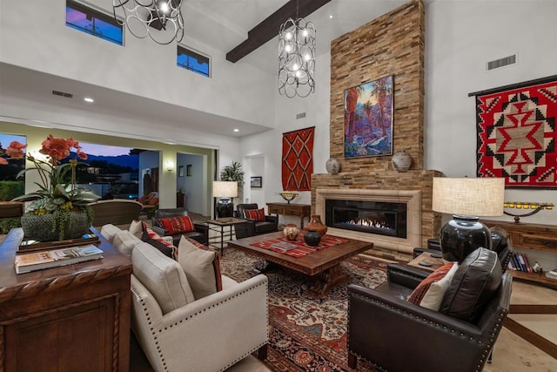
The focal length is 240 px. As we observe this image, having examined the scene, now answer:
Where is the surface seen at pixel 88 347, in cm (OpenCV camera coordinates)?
(-79, 67, 102)

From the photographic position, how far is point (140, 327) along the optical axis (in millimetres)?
1242

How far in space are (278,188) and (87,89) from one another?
15.1ft

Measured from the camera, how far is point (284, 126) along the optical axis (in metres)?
6.69

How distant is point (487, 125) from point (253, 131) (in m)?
5.38

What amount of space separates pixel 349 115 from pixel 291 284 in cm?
369

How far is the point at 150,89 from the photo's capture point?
4535 mm

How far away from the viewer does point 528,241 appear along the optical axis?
2885 millimetres

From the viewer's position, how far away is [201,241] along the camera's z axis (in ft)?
12.3

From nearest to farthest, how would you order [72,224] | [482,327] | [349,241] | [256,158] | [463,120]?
[482,327], [72,224], [349,241], [463,120], [256,158]

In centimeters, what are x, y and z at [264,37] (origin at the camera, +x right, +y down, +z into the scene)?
(-29, -304, 501)

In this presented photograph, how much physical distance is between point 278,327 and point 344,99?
456cm

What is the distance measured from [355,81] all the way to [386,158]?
1.74 m

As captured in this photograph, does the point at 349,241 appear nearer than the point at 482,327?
No

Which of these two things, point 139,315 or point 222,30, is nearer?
point 139,315

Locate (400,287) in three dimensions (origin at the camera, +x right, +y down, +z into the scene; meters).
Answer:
(0.95, 0.79, 1.89)

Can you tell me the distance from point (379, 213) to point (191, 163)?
318 inches

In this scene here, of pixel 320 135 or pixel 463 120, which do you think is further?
pixel 320 135

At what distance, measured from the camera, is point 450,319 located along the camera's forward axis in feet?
3.79

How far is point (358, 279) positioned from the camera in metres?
3.00

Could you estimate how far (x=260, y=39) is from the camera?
5.07 metres

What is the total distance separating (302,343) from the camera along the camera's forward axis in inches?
71.7

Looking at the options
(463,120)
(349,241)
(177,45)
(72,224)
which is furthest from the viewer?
(177,45)
